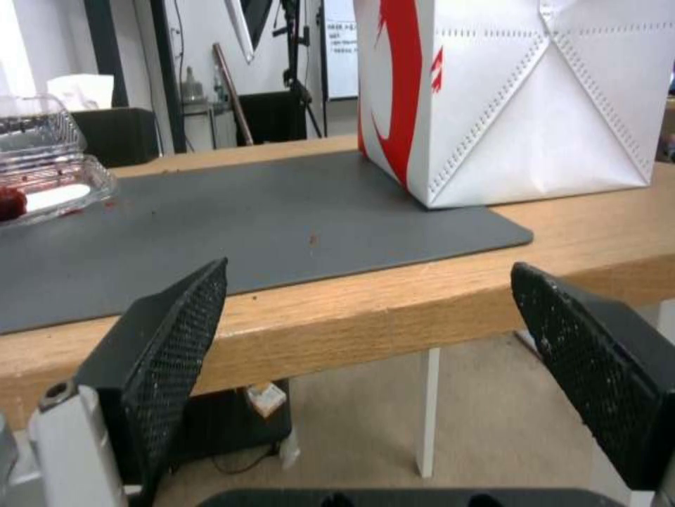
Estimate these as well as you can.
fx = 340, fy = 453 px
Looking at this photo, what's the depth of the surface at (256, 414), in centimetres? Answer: 116.7cm
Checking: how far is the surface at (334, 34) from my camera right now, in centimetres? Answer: 239.4cm
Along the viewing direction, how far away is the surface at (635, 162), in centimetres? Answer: 26.6cm
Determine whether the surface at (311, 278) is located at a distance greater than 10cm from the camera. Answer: yes
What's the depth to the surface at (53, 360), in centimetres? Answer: 14.8cm
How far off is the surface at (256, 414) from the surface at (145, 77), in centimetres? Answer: 88.9cm
